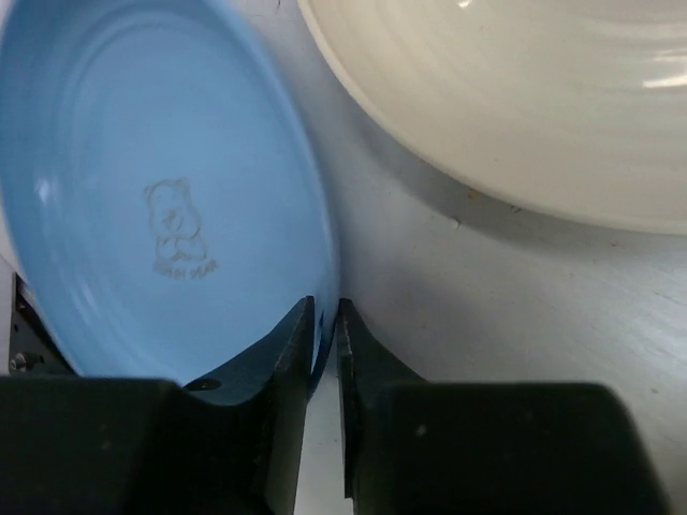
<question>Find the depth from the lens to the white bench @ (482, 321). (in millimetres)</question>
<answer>About 127 millimetres.</answer>
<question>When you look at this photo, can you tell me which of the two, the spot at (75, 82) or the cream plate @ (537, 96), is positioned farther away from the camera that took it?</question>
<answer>The spot at (75, 82).</answer>
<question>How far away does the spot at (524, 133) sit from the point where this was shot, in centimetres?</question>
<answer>About 10.8 centimetres.</answer>
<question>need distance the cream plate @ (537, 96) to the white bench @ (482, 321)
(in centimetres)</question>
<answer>About 6.5 centimetres.</answer>
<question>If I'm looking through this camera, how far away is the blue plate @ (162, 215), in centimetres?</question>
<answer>About 18.6 centimetres.</answer>
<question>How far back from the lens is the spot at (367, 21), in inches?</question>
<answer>About 4.6 inches.</answer>
